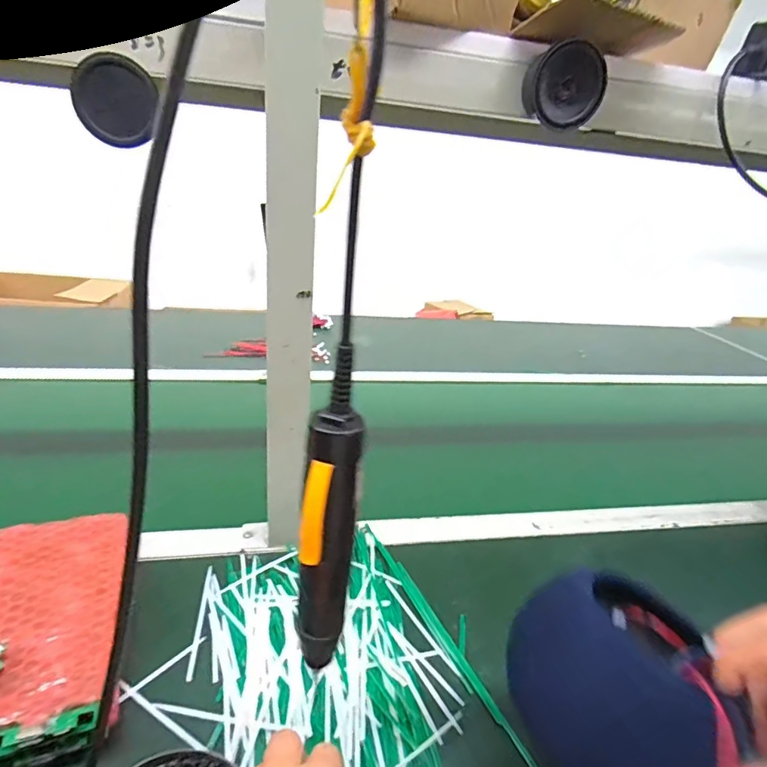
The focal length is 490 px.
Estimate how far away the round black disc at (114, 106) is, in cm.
36.9
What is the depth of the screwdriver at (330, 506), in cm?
27.3
